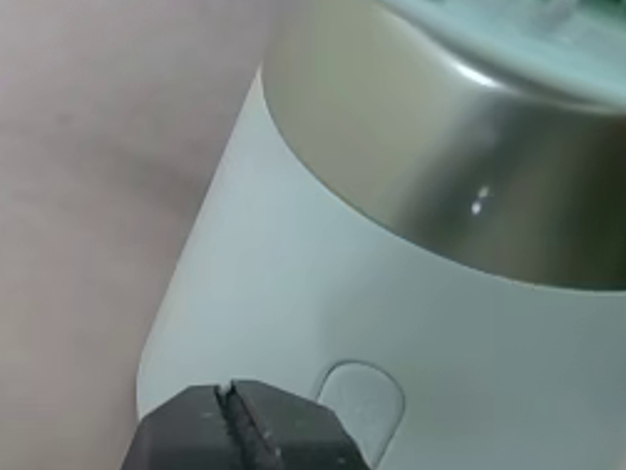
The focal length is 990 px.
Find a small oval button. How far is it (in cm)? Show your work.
Location: (368, 409)
Edges: (335, 365), (392, 434)
Size in pixels = sqrt((392 - 335)^2 + (434 - 365)^2) = 89 px
True size ≈ 1.2 cm
Depth = focal length * true size / size in pixels = 990 * 1.2 / 89 = 13.3 cm
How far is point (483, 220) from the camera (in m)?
0.114
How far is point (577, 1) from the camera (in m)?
0.081
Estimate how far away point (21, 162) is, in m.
0.206
